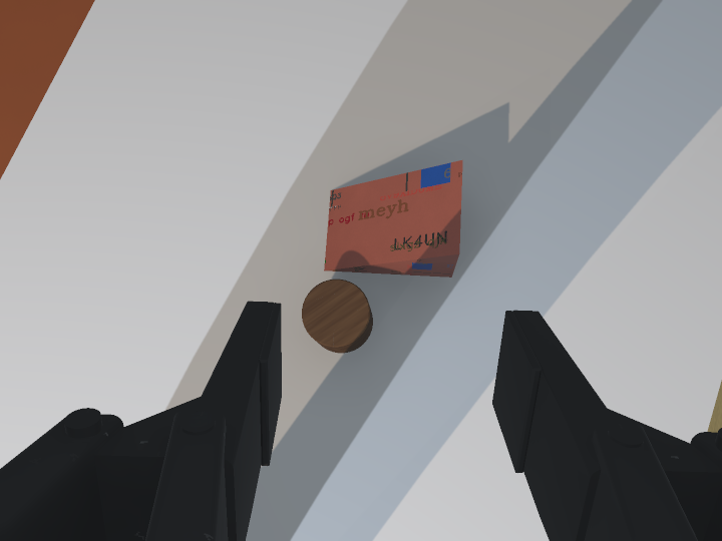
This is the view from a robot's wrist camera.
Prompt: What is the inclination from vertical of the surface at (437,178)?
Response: 54 deg

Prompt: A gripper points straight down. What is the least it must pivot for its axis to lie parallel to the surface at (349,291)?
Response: 90 deg

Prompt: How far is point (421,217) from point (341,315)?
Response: 6.7 centimetres

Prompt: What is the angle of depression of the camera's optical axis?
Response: 77 deg

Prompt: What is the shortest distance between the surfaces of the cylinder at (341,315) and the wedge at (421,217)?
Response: 1.1 centimetres

